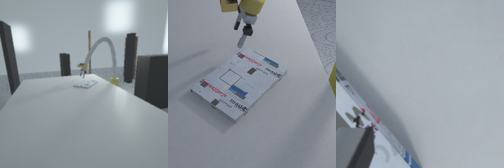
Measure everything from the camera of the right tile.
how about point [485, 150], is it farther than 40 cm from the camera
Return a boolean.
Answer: false
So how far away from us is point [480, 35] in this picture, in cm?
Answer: around 15.4 cm
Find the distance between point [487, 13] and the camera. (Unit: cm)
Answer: around 15.3 cm
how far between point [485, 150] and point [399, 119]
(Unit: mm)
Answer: around 45 mm
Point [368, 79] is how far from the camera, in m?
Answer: around 0.152 m
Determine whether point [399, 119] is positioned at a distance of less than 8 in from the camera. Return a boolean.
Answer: true
